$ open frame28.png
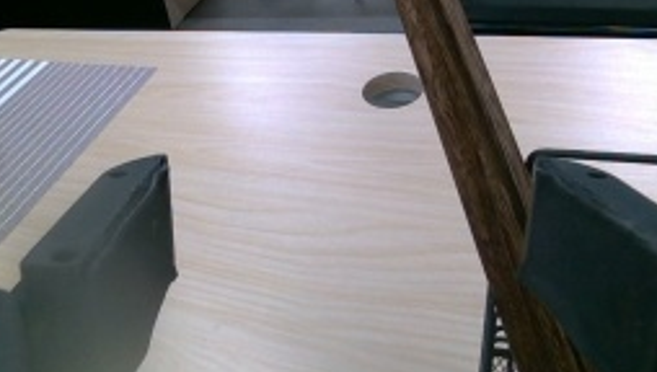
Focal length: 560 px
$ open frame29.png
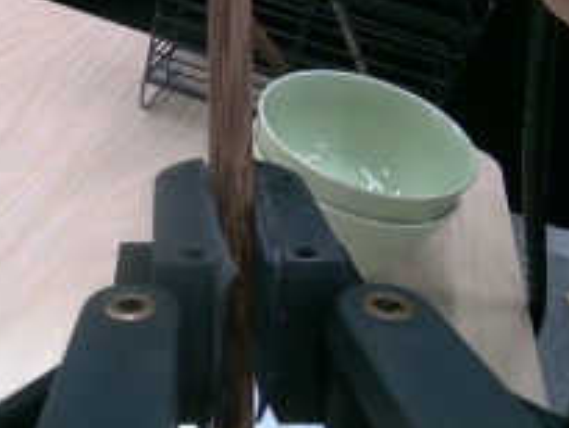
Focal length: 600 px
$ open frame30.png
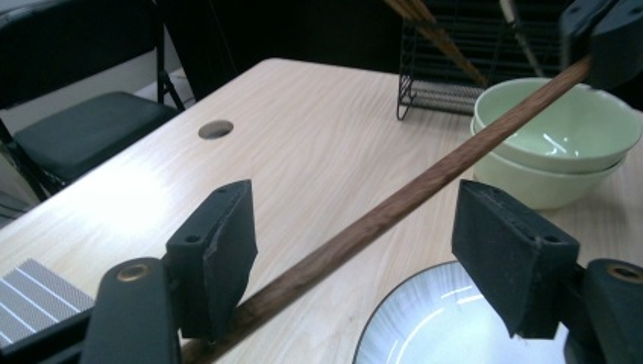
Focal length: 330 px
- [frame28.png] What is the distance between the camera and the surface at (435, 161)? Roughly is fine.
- I'd say 394 millimeters.
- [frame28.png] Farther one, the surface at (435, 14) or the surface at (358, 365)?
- My answer is the surface at (358, 365).
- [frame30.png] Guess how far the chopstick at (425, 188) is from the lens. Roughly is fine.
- Maybe 78 millimeters.
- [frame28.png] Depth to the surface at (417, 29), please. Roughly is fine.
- 155 millimeters from the camera.
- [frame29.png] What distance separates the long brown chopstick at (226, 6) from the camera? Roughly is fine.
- Looks like 95 millimeters.
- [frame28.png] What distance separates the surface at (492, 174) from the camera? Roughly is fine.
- Close to 169 millimeters.
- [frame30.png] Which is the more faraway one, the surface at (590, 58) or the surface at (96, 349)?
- the surface at (590, 58)
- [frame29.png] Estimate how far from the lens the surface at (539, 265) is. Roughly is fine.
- Somewhere near 382 millimeters.
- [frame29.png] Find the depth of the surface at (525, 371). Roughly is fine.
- Its depth is about 366 millimeters.
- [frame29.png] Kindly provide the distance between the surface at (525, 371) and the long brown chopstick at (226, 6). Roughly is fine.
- It's about 327 millimeters.
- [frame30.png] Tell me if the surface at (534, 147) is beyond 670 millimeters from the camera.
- no
